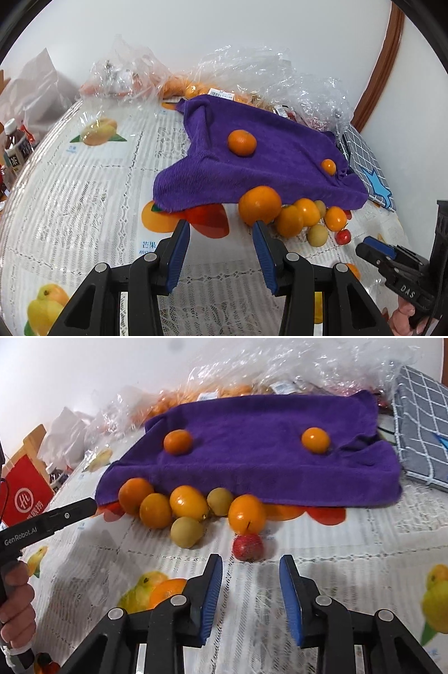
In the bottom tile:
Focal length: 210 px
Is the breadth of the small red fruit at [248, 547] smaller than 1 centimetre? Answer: No
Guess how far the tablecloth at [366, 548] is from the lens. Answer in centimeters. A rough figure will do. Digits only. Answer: 15
